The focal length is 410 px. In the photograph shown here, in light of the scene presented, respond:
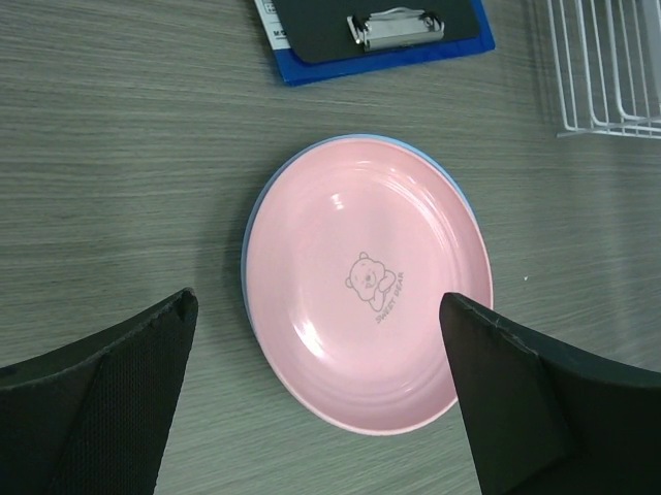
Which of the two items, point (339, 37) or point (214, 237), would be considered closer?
point (214, 237)

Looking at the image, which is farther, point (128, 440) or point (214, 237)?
point (214, 237)

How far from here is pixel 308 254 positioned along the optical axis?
0.271 metres

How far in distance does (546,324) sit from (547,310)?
13 mm

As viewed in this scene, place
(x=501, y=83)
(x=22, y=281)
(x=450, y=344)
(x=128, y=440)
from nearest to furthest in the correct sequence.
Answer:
(x=128, y=440)
(x=450, y=344)
(x=22, y=281)
(x=501, y=83)

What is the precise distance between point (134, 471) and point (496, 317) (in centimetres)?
10.3

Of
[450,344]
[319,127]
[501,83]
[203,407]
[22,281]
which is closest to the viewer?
[450,344]

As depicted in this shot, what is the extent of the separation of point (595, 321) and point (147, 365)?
0.464 meters

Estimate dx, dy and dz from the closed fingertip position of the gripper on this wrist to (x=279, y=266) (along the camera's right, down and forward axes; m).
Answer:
(-0.030, -0.008, 0.107)

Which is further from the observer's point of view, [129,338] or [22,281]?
[22,281]

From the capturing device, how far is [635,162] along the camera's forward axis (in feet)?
1.625

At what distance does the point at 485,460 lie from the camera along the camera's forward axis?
110 mm

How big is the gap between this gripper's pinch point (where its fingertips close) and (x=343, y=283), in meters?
0.132

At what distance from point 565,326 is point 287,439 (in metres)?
0.303

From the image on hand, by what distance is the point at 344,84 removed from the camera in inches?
12.45

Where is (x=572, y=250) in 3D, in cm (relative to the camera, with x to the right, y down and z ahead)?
(25.4, 0.0, 42.3)

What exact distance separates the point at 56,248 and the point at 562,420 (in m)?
0.247

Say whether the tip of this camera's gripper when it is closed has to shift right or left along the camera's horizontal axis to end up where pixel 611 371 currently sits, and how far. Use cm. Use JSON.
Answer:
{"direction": "right", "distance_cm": 5.5}

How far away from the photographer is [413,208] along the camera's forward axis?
1.030 feet

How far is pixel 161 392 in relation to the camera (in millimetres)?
115

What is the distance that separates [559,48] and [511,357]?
0.480 m

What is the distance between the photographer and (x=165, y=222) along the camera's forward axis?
249 mm

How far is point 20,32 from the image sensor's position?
22.4cm

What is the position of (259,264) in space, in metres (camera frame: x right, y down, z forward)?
(-0.043, 0.009, 0.242)

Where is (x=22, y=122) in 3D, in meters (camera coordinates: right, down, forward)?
(-0.170, -0.070, 0.221)

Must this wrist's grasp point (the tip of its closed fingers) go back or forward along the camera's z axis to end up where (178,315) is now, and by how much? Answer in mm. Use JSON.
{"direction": "back", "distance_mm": 20}

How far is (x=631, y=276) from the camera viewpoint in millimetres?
467
